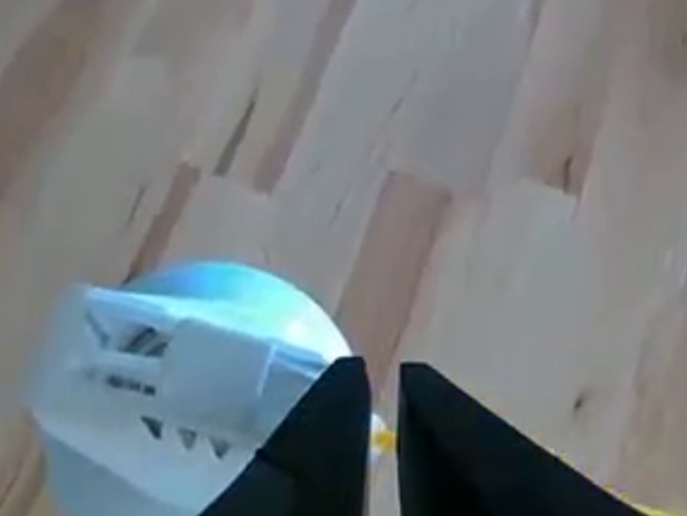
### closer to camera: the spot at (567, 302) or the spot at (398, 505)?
spot at (398, 505)

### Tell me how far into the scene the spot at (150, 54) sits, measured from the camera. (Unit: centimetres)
35.8

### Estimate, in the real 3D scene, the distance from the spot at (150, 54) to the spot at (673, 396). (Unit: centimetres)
27.9

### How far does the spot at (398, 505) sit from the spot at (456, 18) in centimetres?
33.0

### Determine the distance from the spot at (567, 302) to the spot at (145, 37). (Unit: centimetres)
22.7

